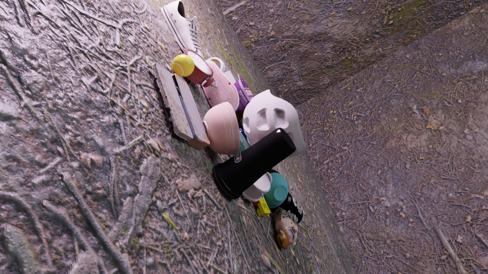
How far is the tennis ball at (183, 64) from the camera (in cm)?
103.0
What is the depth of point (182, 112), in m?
0.865
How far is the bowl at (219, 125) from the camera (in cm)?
95.9
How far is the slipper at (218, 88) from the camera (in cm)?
121.6
